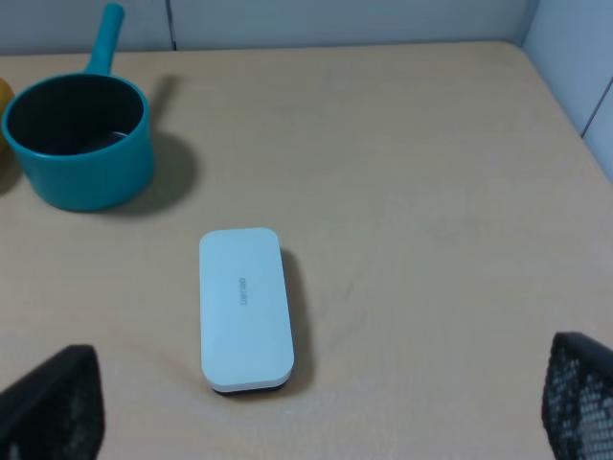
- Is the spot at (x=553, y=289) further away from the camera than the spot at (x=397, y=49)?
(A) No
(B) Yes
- (A)
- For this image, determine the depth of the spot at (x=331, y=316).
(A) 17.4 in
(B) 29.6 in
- (A)
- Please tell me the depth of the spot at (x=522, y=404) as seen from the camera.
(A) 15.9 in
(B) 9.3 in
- (A)
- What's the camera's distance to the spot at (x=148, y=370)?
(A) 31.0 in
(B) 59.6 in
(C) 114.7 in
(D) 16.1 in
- (D)
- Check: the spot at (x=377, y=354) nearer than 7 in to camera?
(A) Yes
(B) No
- (B)
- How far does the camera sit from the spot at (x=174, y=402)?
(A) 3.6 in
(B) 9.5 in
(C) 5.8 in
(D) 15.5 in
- (D)
